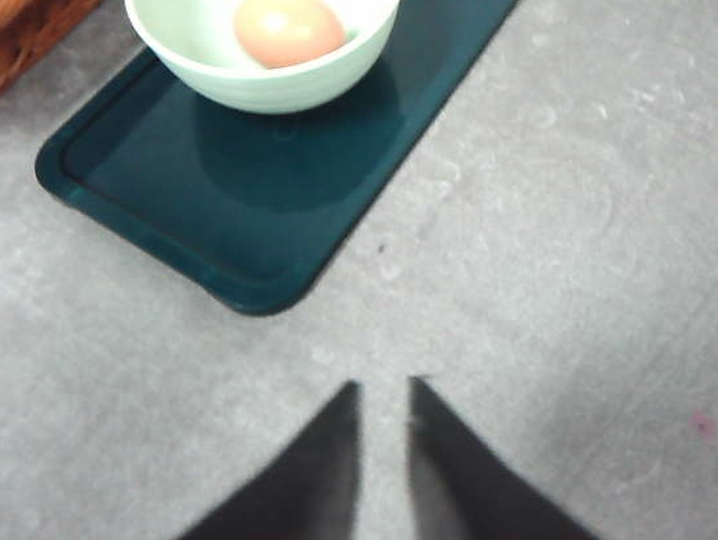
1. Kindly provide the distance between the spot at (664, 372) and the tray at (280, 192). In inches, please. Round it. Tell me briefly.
Somewhere around 8 in.
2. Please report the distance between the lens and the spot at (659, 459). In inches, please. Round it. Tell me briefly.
About 10 in.
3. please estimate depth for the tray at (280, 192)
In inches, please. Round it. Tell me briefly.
Depth: 12 in.
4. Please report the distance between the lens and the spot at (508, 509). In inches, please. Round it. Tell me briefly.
3 in.
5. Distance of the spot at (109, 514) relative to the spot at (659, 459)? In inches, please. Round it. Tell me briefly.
~9 in
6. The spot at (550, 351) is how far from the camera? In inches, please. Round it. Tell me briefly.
Somewhere near 10 in.
